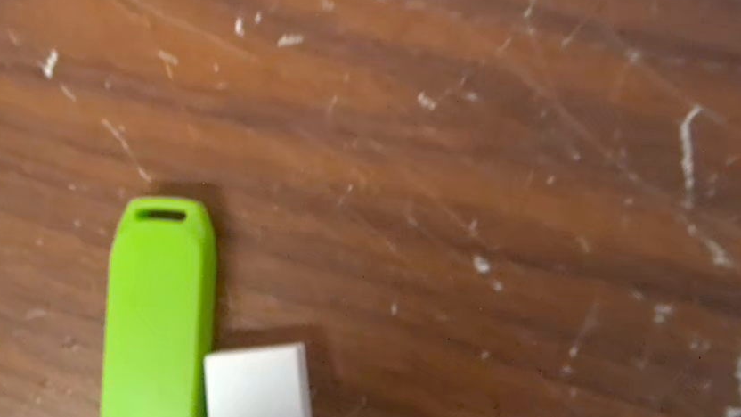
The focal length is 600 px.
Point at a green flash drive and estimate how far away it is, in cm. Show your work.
Location: (161, 281)
Edges: (103, 363), (201, 368)
Apparent span = sqrt((201 - 103)^2 + (368 - 363)^2) = 98 px
Real span ≈ 1.9 cm
Depth = focal length * real span / apparent span = 600 * 1.9 / 98 = 11.6 cm
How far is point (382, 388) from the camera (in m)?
0.113
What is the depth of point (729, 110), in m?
0.107
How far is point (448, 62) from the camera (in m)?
0.117
